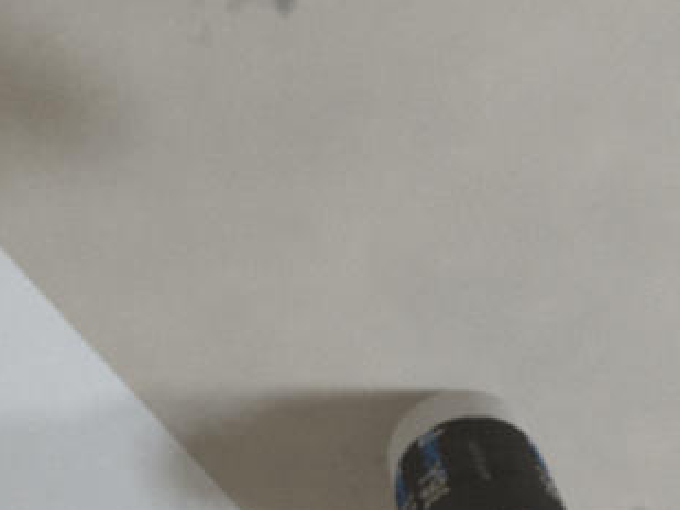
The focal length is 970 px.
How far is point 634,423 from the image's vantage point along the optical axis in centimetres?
28.9

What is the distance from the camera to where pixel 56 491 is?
0.936 feet

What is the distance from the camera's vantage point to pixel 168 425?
27.9 cm

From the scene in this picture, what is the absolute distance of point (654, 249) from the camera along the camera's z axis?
0.269 metres

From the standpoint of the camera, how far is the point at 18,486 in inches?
11.18

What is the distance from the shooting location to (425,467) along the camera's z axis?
10.00 inches

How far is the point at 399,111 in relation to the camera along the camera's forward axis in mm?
250

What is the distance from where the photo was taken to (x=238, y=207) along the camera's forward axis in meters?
0.256
